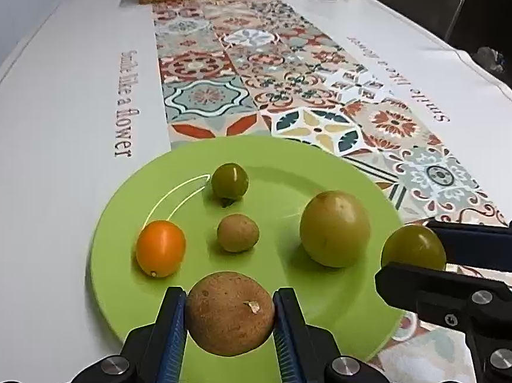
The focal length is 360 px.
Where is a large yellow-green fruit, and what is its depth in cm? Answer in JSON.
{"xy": [334, 228], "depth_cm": 21.3}
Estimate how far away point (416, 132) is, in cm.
36.3
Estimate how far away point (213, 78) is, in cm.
43.9
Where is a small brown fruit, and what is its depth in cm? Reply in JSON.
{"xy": [236, 232], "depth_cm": 23.6}
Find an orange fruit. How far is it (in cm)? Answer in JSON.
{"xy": [161, 248], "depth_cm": 21.9}
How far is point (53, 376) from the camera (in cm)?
18.7
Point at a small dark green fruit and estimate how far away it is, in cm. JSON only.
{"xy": [230, 181], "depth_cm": 26.7}
